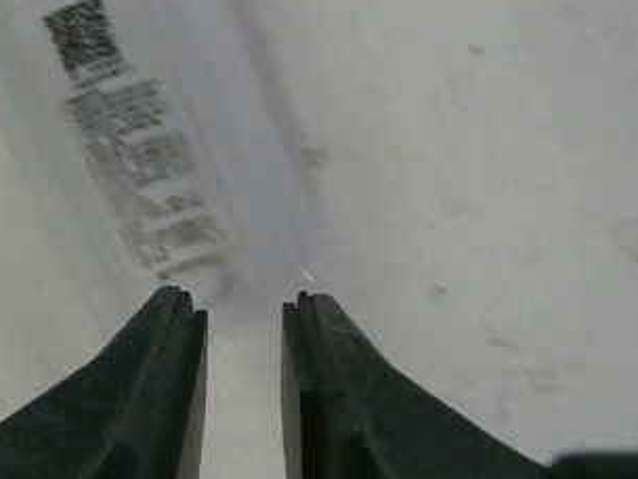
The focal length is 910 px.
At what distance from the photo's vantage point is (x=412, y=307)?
21.1 centimetres

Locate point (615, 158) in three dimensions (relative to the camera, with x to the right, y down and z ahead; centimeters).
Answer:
(6.3, -1.8, 20.0)

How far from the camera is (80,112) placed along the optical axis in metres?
0.16

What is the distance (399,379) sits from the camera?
0.342 ft

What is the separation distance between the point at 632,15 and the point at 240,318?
10.5cm

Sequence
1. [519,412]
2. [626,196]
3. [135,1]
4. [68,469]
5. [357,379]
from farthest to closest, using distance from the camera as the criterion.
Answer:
[519,412] → [626,196] → [135,1] → [357,379] → [68,469]

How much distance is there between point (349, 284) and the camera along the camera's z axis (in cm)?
20.6

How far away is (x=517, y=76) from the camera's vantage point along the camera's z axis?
189 millimetres

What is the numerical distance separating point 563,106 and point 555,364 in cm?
6.4

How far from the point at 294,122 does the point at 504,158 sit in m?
0.05

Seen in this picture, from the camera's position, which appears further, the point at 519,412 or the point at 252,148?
the point at 519,412

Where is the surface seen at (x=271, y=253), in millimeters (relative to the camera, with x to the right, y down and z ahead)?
(-11, 3, 201)

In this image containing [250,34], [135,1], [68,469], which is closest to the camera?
[68,469]

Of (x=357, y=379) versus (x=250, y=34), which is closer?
(x=357, y=379)

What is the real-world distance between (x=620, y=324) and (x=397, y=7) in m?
0.09

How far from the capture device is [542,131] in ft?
0.64

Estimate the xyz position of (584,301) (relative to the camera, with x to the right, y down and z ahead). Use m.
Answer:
(0.061, 0.014, 0.215)

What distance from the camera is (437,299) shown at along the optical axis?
0.21 m

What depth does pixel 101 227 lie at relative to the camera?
0.567 ft

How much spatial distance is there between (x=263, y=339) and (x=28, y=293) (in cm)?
5.4

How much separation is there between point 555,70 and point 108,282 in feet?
0.34

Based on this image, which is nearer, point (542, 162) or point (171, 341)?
point (171, 341)

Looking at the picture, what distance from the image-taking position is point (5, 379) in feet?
0.68
